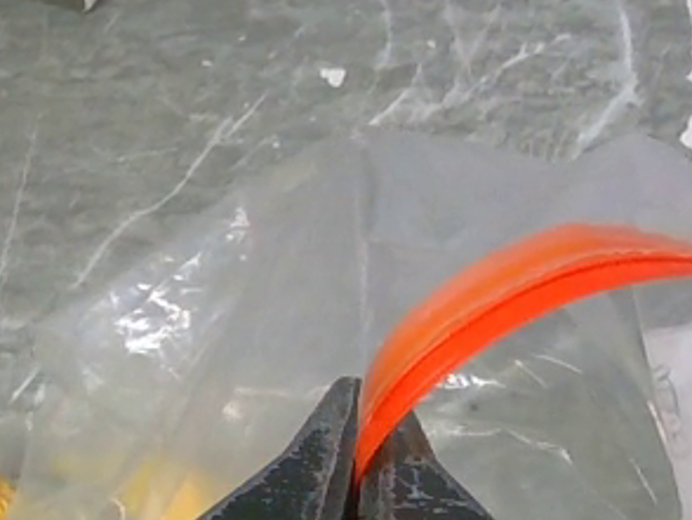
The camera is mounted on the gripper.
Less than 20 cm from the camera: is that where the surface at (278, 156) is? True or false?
False.
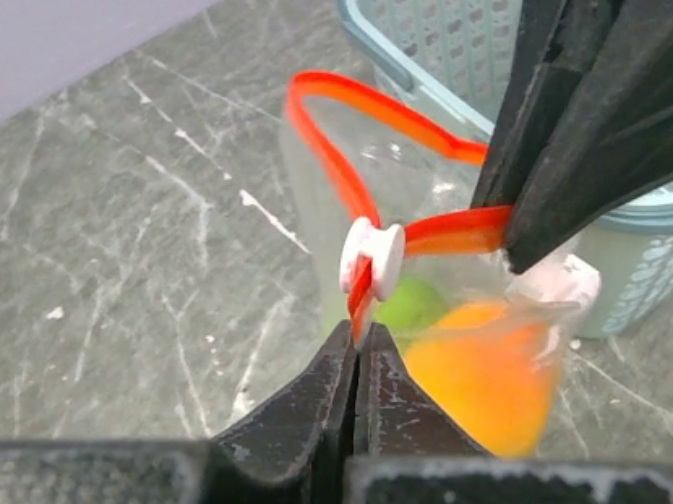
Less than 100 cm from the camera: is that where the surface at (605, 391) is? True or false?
True.
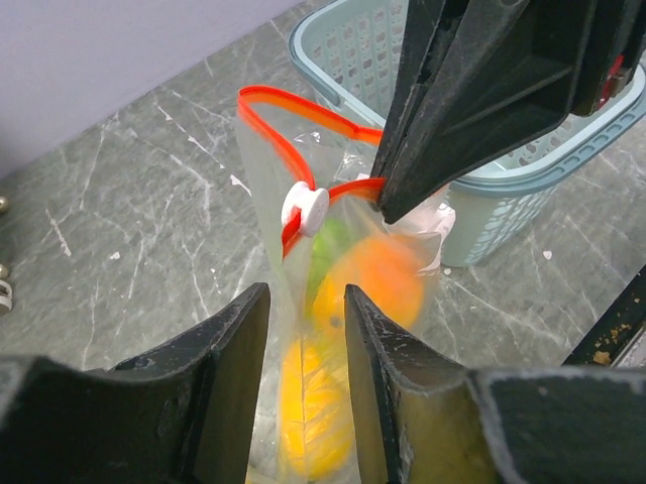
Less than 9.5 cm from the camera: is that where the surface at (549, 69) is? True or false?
False.
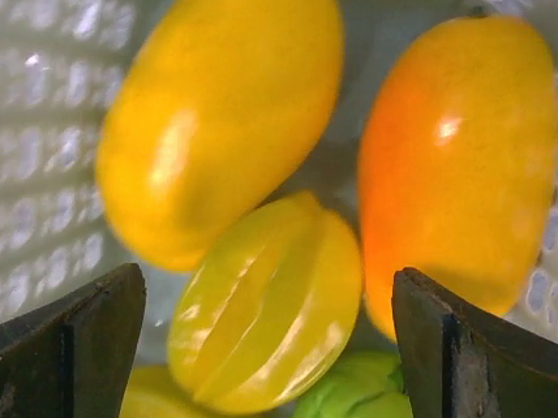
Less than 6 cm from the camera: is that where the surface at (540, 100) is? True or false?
False.
